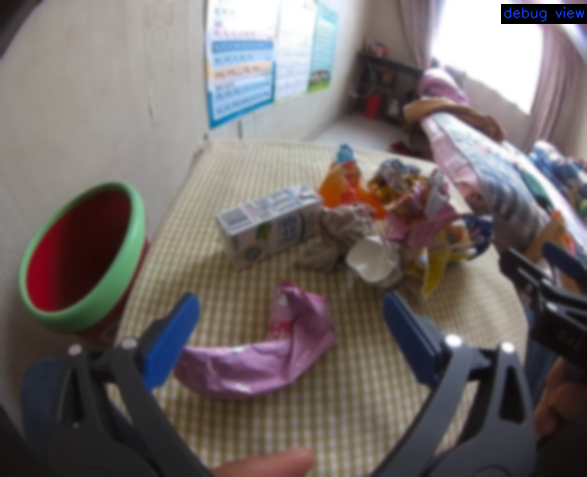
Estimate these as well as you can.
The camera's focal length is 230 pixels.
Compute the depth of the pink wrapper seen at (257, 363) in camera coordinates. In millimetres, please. 131
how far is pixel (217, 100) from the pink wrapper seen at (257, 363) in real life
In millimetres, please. 710
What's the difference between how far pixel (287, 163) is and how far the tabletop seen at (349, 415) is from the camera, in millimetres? 252
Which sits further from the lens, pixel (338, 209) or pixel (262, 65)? pixel (262, 65)
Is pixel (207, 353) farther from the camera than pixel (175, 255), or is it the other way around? pixel (175, 255)
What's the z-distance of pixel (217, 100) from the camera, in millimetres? 597
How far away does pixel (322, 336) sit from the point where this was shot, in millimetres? 165
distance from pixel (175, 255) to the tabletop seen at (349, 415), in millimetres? 241
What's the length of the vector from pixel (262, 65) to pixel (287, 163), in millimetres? 607
